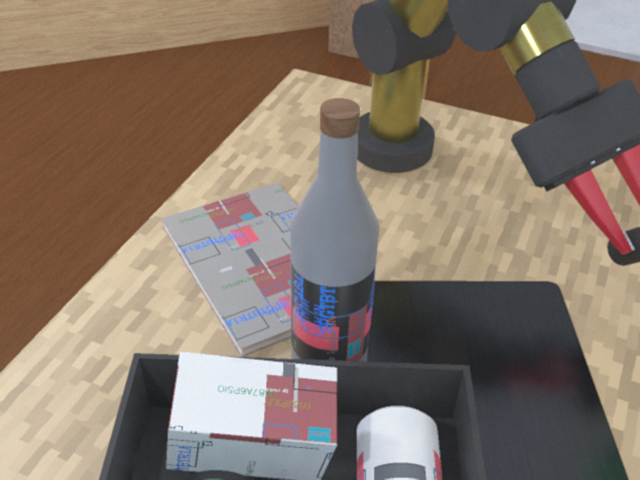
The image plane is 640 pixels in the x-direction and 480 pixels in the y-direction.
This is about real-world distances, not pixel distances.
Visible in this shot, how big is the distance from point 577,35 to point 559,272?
163.0 cm

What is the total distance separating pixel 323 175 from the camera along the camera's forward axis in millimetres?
590

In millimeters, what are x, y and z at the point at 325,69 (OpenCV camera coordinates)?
(22, -687, 3022)

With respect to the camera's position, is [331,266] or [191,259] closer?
[331,266]

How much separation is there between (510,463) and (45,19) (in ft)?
8.972

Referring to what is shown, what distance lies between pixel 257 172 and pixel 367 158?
14.9 cm

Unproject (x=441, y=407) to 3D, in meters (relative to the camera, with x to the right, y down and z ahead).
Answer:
(0.114, 0.157, 0.702)

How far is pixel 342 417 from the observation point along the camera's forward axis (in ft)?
2.332

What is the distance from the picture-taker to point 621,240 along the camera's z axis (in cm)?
73.4

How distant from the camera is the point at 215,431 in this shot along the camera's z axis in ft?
1.817

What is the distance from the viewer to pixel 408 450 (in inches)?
23.82

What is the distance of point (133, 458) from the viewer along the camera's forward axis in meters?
0.661

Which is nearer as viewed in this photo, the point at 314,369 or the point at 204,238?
the point at 314,369

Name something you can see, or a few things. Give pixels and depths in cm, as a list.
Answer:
- bottle (333, 248): 60.8 cm
- box (252, 417): 56.6 cm

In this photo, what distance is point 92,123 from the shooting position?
105.95 inches

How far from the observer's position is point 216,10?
3.096 m

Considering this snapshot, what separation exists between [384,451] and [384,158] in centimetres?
47.7

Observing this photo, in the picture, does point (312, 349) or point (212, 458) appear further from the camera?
point (312, 349)
